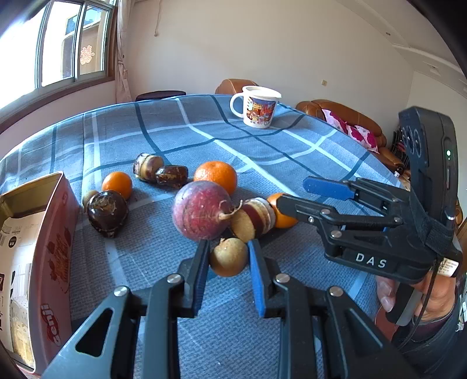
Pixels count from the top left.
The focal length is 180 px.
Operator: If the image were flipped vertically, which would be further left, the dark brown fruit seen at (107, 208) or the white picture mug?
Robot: The dark brown fruit.
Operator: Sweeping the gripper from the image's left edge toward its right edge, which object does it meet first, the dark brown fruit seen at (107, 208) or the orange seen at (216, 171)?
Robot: The dark brown fruit.
